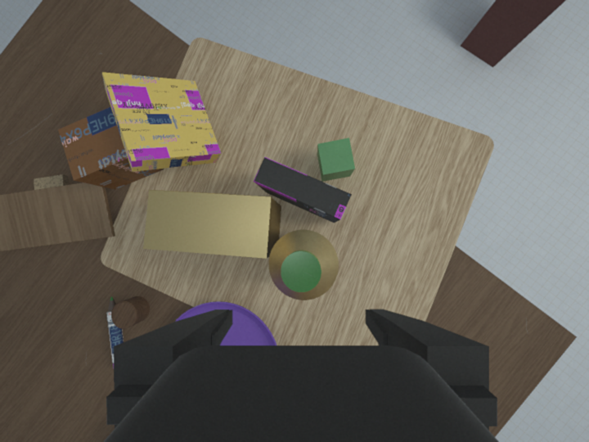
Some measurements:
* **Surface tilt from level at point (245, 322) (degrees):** 0
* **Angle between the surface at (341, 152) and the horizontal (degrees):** 0
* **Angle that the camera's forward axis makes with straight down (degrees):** 5
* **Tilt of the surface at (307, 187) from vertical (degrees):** 90
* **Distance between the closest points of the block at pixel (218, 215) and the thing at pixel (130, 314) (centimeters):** 9
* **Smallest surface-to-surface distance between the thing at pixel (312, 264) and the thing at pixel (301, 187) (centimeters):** 2
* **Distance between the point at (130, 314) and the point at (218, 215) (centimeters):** 18
